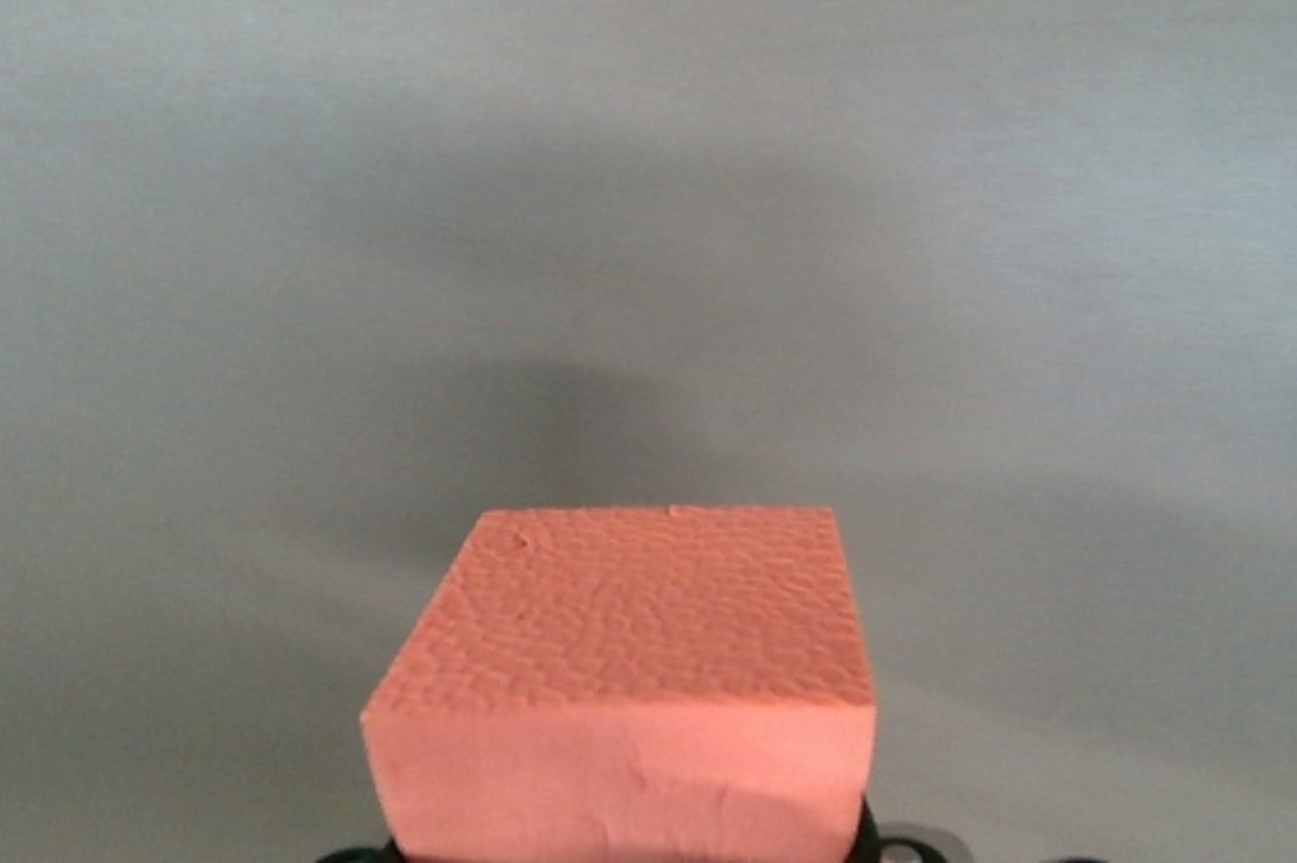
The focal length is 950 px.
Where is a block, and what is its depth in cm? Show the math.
Location: (619, 724)
Edges: (371, 760), (869, 760)
Size in pixels = 869 − 371 = 498 px
Real size ≈ 5.9 cm
Distance from the camera = focal length × real size / size in pixels = 950 × 5.9 / 498 = 11.3 cm
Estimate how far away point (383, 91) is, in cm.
27.1
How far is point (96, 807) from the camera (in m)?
0.349
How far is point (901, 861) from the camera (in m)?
0.114
